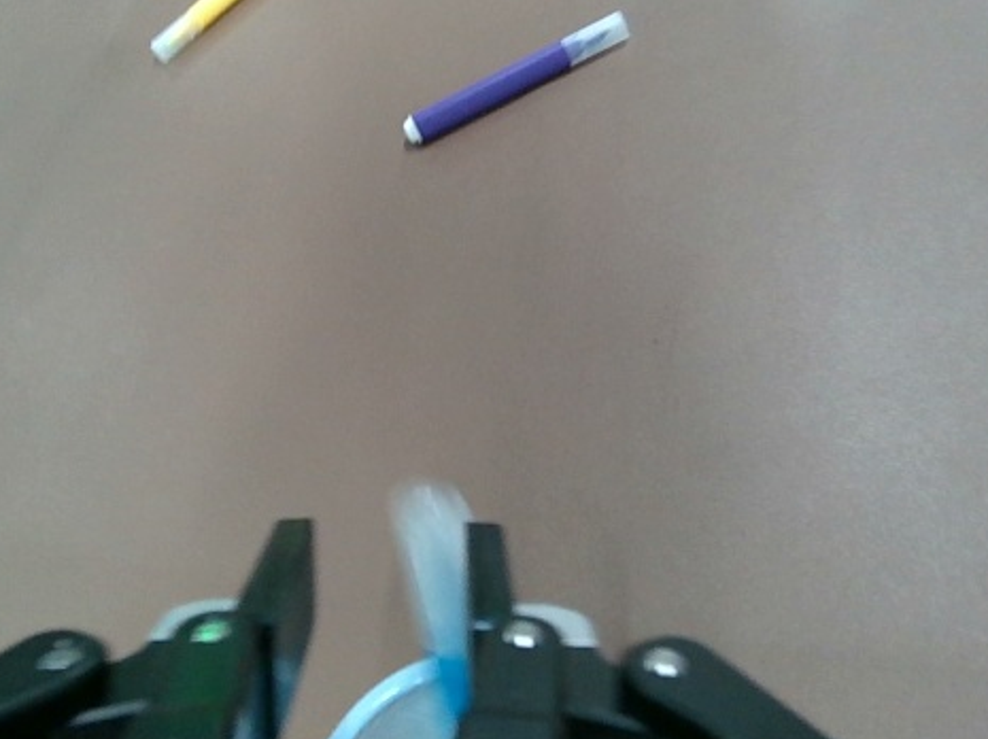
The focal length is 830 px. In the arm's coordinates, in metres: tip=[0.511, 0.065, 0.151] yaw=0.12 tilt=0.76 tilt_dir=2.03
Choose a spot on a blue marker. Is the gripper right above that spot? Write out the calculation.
Blue marker: pixel (438, 578)
Where the gripper would land: (550, 677)
Error right in the image ~ -0.010 m
Error up in the image ~ 0.012 m
Image right, in the arm's axes = (cos(yaw), sin(yaw)) = (cos(0.12), sin(0.12)) = (0.993, 0.120)
Image up, in the arm's axes = (-sin(yaw), cos(yaw)) = (-0.120, 0.993)
Move = error right * image right + error up * image up = -0.010 * (0.993, 0.120) + 0.012 * (-0.120, 0.993) = (-0.011, 0.011) m
Target = tip + move = (0.511, 0.065) + (-0.011, 0.011) = (0.500, 0.076) m
Distance to move = sqrt((-0.011)**2 + 0.011**2) = 0.016 m
Lined up (within 0.02 m)? 0.016 < 0.02, so yes
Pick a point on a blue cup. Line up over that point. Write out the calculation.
Blue cup: pixel (387, 725)
Where the gripper would land: (550, 677)
Error right in the image ~ -0.028 m
Error up in the image ~ -0.021 m
Image right, in the arm's axes = (cos(yaw), sin(yaw)) = (cos(0.12), sin(0.12)) = (0.993, 0.120)
Image up, in the arm's axes = (-sin(yaw), cos(yaw)) = (-0.120, 0.993)
Move = error right * image right + error up * image up = -0.028 * (0.993, 0.120) + (-0.021) * (-0.120, 0.993) = (-0.025, -0.024) m
Target = tip + move = (0.511, 0.065) + (-0.025, -0.024) = (0.486, 0.041) m
Distance to move = sqrt((-0.025)**2 + (-0.024)**2) = 0.035 m
Lined up to begin with (within 0.02 m)? 0.035 >= 0.02, so no
